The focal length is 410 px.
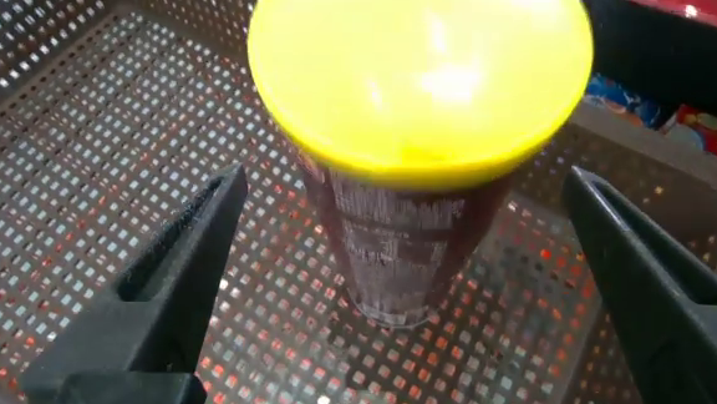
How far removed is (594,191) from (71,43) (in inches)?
18.56

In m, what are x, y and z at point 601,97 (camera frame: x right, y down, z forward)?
(0.336, -0.144, 0.544)

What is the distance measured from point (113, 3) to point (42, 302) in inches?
11.70

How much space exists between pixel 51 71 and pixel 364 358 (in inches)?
15.31

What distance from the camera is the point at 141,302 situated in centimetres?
8.0

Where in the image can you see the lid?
(418, 65)

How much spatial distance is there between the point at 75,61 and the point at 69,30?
31 millimetres

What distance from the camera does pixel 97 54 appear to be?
39.4 centimetres

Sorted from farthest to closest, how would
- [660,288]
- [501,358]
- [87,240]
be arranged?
[87,240]
[501,358]
[660,288]

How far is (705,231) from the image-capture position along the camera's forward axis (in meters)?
0.212

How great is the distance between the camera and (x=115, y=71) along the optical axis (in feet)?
1.265

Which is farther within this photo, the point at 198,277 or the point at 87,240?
the point at 87,240

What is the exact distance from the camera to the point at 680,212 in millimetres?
229

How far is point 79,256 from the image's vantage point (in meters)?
0.317

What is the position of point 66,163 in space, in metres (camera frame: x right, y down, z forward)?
(-0.247, -0.032, 0.349)

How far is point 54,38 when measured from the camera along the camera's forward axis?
0.387 meters

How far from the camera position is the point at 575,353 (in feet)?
0.808

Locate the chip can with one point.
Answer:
(397, 247)
